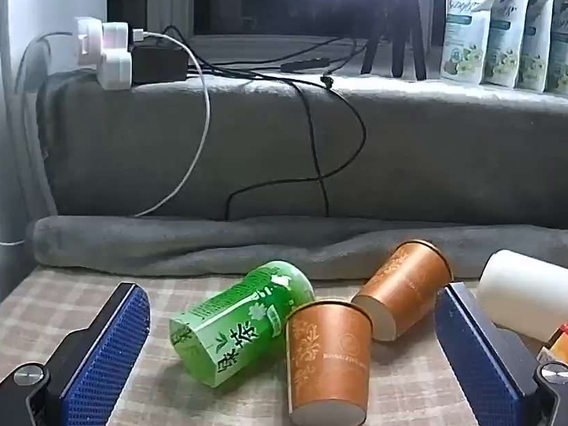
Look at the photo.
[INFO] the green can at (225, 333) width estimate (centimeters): 6.0
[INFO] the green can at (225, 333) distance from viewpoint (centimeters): 29.5
